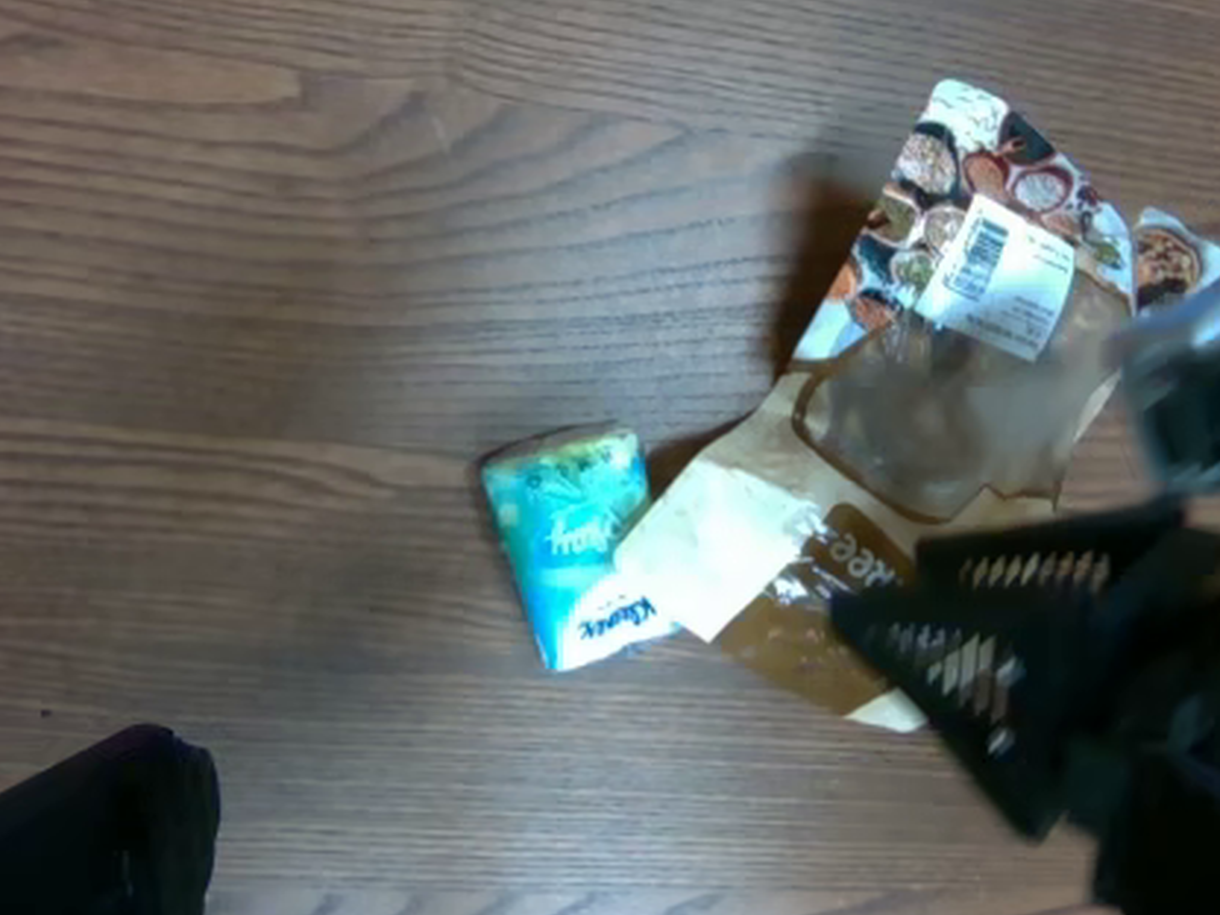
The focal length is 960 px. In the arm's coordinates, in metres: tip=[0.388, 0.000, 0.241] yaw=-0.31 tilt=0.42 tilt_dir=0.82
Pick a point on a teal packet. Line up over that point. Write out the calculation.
Teal packet: pixel (564, 479)
Where the gripper would land: (526, 503)
Error right in the picture ≈ 0.012 m
Error up in the picture ≈ 0.008 m
Picture right, in the arm's axes = (cos(yaw), sin(yaw)) = (cos(-0.31), sin(-0.31)) = (0.952, -0.305)
Picture up, in the arm's axes = (-sin(yaw), cos(yaw)) = (0.305, 0.952)
Move = error right × picture right + error up × picture up = 0.012 × (0.952, -0.305) + 0.008 × (0.305, 0.952) = (0.014, 0.004) m
New position = tip + move = (0.388, 0.000) + (0.014, 0.004) = (0.402, 0.004) m
Length of the move = √(0.014² + 0.004²) = 0.015 m
Lined up before the move (within 0.02 m)? 0.015 < 0.02, so yes
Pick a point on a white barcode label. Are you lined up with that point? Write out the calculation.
White barcode label: pixel (992, 297)
Where the gripper would land: (526, 503)
Error right in the picture ≈ 0.142 m
Error up in the picture ≈ 0.068 m
Picture right, in the arm's axes = (cos(yaw), sin(yaw)) = (cos(-0.31), sin(-0.31)) = (0.952, -0.305)
Picture up, in the arm's axes = (-sin(yaw), cos(yaw)) = (0.305, 0.952)
Move = error right × picture right + error up × picture up = 0.142 × (0.952, -0.305) + 0.068 × (0.305, 0.952) = (0.156, 0.021) m
New position = tip + move = (0.388, 0.000) + (0.156, 0.021) = (0.544, 0.021) m
Length of the move = √(0.156² + 0.021²) = 0.157 m
Lined up (within 0.02 m)? 0.157 ≥ 0.02, so no
